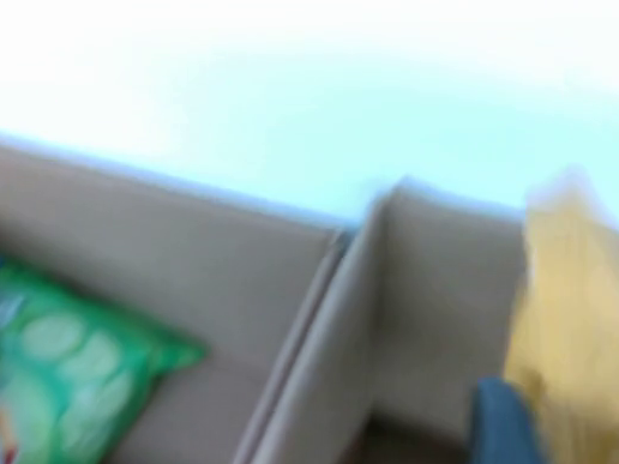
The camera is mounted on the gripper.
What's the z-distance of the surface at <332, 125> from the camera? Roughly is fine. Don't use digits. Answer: thirty-two centimetres
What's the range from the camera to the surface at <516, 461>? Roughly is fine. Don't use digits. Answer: nine centimetres
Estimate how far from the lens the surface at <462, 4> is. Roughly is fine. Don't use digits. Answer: twenty-seven centimetres
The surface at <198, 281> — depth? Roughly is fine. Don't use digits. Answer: forty centimetres
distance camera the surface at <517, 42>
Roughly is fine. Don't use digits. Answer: twenty-seven centimetres
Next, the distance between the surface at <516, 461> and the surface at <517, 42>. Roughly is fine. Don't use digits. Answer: twenty-two centimetres
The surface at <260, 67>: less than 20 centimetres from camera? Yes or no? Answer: no
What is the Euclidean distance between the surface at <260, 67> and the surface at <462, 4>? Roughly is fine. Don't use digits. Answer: nine centimetres
